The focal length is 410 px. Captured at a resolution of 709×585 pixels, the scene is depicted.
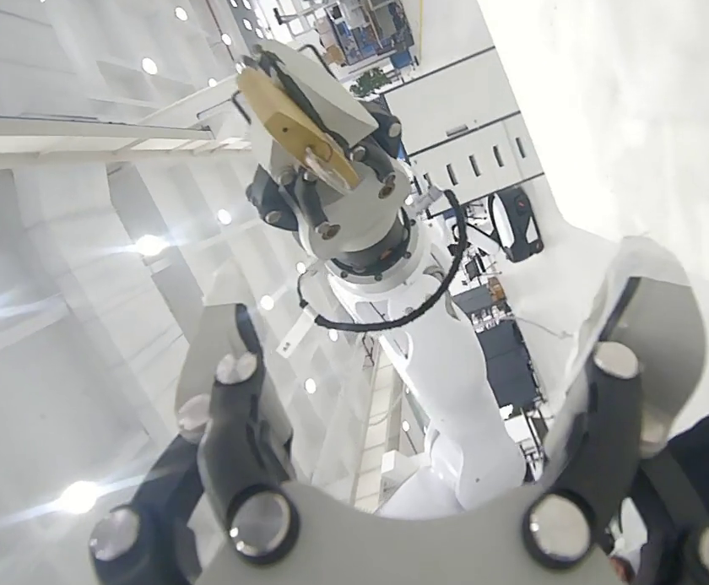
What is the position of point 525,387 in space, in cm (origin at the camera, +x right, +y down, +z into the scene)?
(217.5, 118.9, 508.7)

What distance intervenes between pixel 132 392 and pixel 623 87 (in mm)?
4636

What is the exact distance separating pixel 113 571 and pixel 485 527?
71mm

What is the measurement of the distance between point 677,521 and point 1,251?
463.2 cm

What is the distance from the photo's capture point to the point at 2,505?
2970 millimetres

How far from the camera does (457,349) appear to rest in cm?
40.0

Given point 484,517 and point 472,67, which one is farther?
point 472,67

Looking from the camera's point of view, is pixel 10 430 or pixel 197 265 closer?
pixel 10 430

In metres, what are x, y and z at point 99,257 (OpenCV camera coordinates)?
(-2.518, -0.367, 4.155)

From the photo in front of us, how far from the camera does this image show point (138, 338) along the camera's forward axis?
4274 millimetres

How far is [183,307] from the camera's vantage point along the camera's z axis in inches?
210.36

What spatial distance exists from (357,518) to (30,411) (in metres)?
4.30

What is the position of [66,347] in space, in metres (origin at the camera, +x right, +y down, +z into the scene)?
(-2.603, 0.484, 3.875)

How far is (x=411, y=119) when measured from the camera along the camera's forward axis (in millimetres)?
2149

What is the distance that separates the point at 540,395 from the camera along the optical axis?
5.13 metres

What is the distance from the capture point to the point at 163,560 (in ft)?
0.29

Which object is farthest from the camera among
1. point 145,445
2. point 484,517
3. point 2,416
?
point 145,445

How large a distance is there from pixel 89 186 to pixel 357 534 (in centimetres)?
514.1

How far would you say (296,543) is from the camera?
0.07m

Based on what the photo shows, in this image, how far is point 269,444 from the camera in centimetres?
9.8

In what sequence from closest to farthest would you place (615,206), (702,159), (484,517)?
(484,517)
(702,159)
(615,206)

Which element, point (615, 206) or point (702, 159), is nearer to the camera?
point (702, 159)

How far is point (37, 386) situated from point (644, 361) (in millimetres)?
4437
